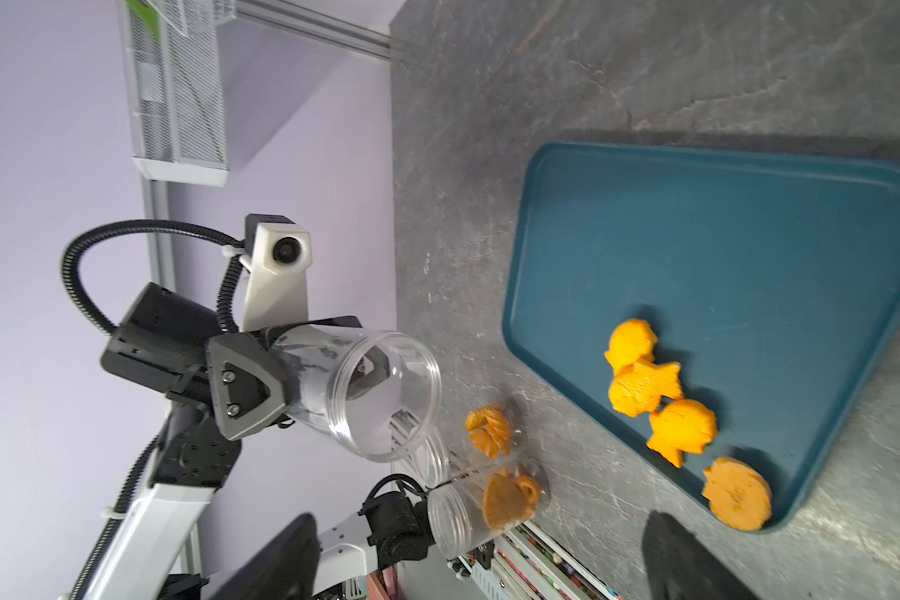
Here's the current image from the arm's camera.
If you want to line up with the blue tray at (768, 257), is it a left or a right move? right
Check the wrist cam and decide if the hand goes up or down to aim at the blue tray at (768, 257). up
